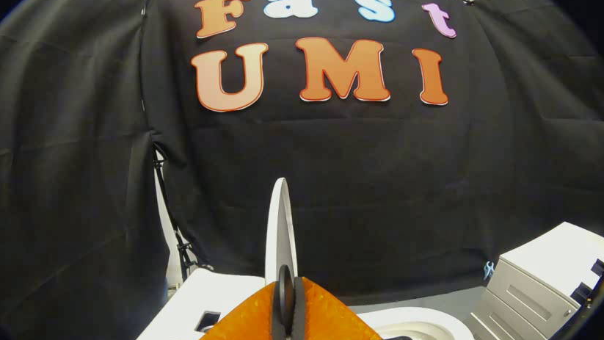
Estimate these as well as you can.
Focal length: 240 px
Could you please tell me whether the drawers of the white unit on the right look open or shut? They look shut
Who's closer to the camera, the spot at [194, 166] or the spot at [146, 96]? the spot at [146, 96]
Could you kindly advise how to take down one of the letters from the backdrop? Please hold the letter by its edges and peel it away slowly so that neither it nor the backdrop is damaged.
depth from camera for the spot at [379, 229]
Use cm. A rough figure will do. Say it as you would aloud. one hundred sixteen centimetres
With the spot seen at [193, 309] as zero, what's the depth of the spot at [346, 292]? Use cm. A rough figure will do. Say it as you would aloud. eighty-nine centimetres
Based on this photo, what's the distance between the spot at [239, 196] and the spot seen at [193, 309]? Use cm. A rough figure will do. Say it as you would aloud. seventy-eight centimetres
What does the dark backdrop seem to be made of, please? Black cloth or fabric
